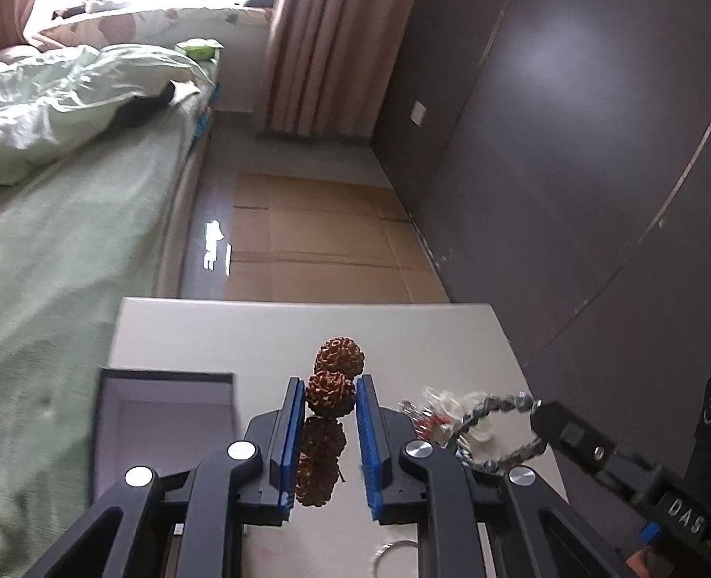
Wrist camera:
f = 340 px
<question>How far away from the viewer does the point at x=232, y=101 sit?</question>
<answer>56.1 inches</answer>
<question>What distance separates the point at x=406, y=9 from the open grey jewelry box near x=163, y=417?</question>
<answer>67.6 inches</answer>
<question>Any white table in view?</question>
<answer>Yes</answer>
